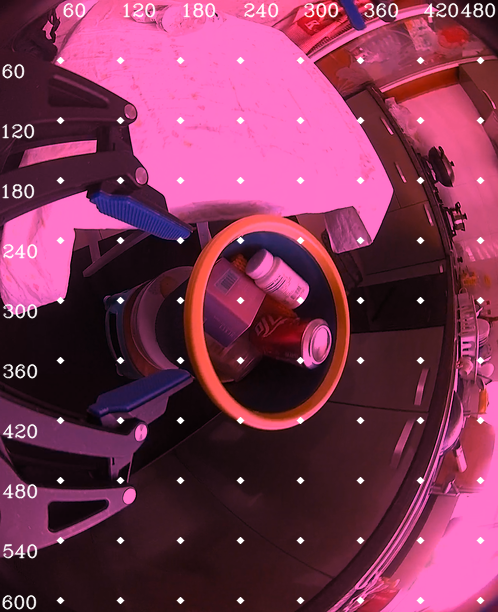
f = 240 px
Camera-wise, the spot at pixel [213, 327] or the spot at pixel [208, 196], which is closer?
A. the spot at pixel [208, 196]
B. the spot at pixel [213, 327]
A.
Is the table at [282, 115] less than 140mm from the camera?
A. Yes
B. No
B.
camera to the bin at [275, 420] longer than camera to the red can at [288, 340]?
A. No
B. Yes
A.
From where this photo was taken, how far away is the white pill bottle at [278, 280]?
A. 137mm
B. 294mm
B.
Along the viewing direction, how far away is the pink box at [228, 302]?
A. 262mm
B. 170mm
A.
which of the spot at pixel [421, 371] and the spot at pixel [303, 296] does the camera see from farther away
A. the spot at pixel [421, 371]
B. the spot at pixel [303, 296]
A.
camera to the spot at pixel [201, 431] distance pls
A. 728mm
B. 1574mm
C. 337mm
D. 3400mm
A.
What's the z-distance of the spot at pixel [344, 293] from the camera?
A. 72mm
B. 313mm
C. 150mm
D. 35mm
B.
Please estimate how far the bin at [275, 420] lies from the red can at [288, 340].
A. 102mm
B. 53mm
A.
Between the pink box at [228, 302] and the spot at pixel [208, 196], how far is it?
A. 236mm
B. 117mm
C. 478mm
B.
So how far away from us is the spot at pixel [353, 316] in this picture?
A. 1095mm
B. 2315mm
A.
